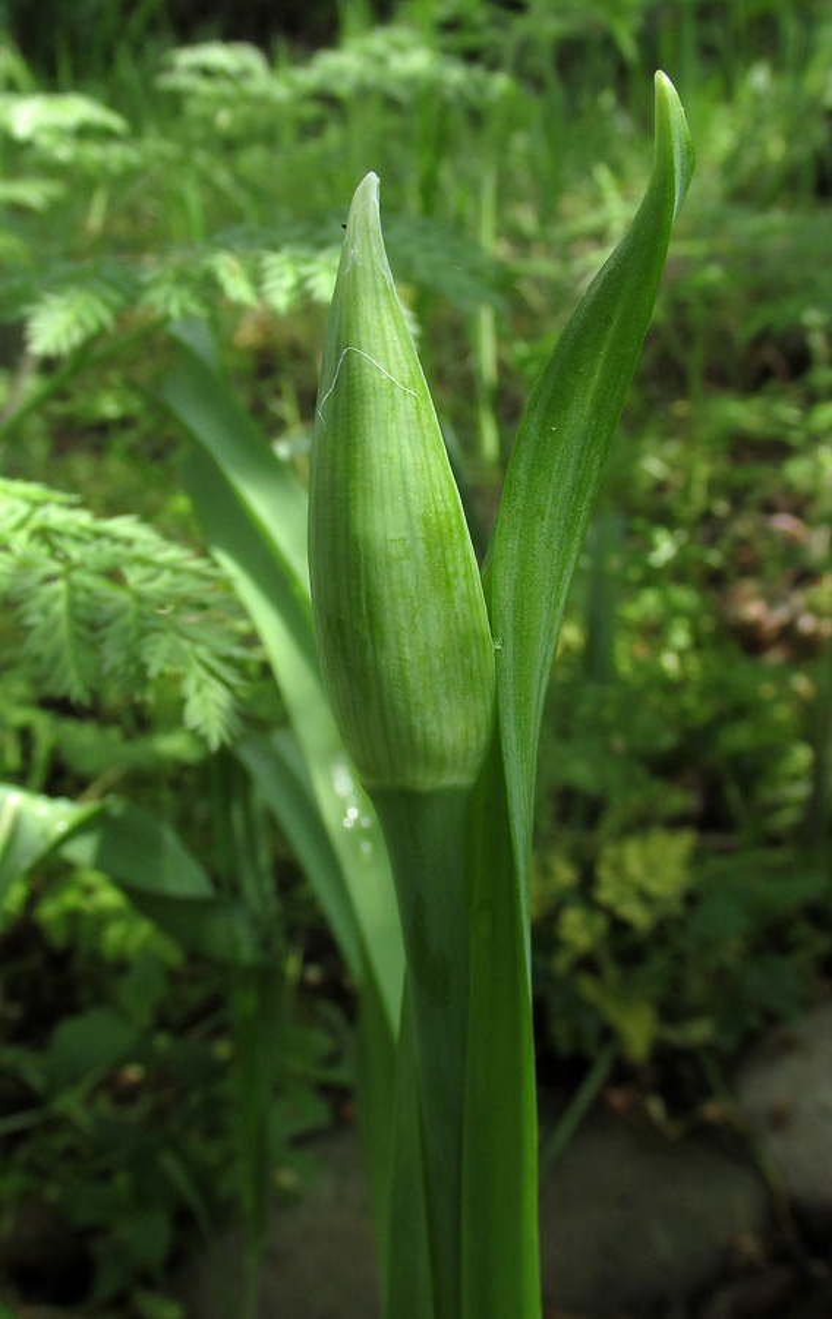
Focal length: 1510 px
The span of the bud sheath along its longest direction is 5.5 centimeters.
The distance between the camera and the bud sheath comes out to 13.7 centimeters.
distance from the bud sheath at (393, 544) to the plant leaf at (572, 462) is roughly 2.4 centimeters
